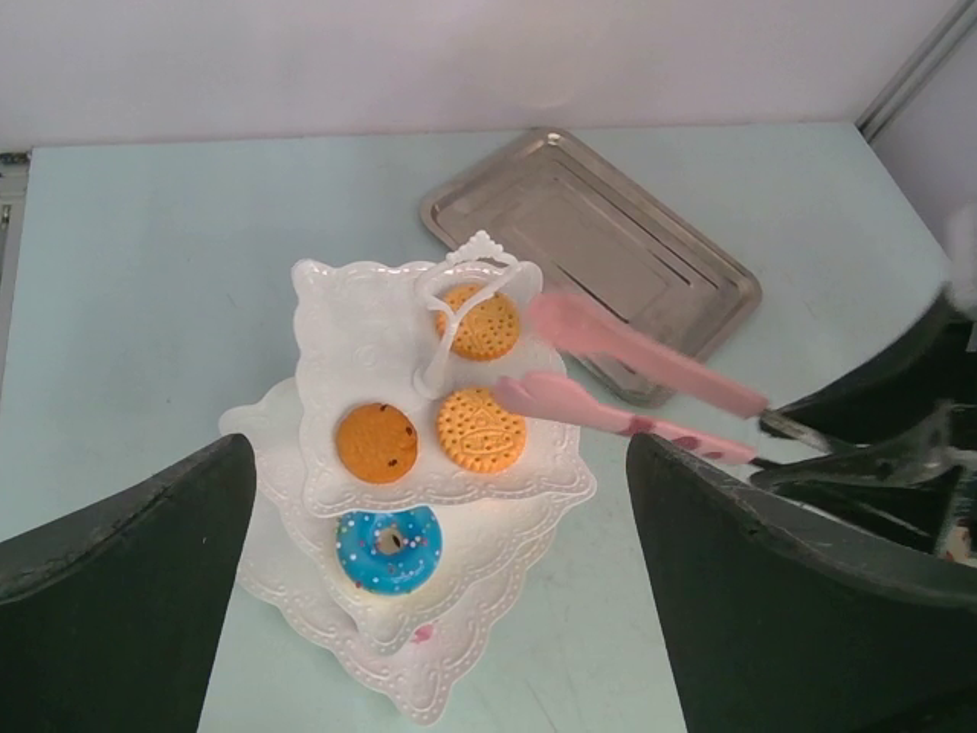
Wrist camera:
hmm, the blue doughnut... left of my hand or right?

Left

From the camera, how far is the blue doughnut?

43.1 centimetres

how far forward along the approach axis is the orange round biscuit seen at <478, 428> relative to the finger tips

11.4 centimetres

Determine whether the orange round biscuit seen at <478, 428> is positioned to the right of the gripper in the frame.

Yes

